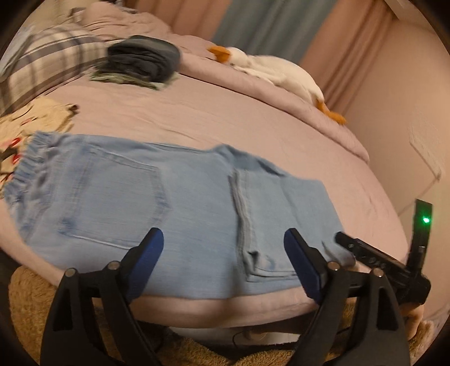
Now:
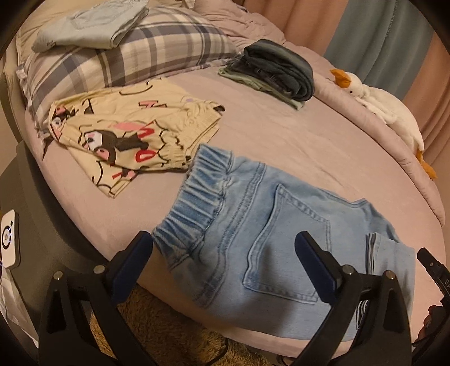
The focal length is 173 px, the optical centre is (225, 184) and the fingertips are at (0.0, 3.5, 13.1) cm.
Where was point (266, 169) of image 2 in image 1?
[85, 138]
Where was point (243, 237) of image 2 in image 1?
[58, 191]
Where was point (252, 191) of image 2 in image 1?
[66, 155]
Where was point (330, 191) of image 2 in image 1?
[167, 144]
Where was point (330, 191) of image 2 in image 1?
[169, 143]
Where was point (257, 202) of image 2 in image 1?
[69, 162]
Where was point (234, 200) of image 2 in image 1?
[53, 165]
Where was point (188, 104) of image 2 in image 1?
[46, 112]
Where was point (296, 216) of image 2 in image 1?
[112, 168]
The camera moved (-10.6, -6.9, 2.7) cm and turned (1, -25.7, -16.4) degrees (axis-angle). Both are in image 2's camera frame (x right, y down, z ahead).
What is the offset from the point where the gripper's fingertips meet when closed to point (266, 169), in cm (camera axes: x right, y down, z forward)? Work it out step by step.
Match in image 1: (85, 138)
Lens distortion: too large to triangulate
Depth ≈ 16.8 cm
Right of the camera = (x − centre x) × depth / focal length = (266 − 225) × 16.8 / 173 = 4.0 cm
Down from the camera = (y − centre y) × depth / focal length = (169 − 184) × 16.8 / 173 = -1.5 cm
Offset = (right, down, depth) − fingertips = (4.0, -1.5, 16.8) − (0.0, 3.5, 13.1) = (4.0, -5.0, 3.7) cm
Would the fingertips close on that exact spot? no
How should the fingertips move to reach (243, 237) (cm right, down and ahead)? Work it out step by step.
Match in image 1: (58, 191)
Lens distortion: too large to triangulate
Depth ≈ 13.2 cm
Right of the camera ≈ 1.4 cm
Down from the camera ≈ 4.2 cm
Offset = (right, down, depth) − fingertips = (1.4, 4.2, 13.2) − (0.0, 3.5, 13.1) = (1.4, 0.7, 0.1) cm
Would the fingertips close on that exact spot? yes
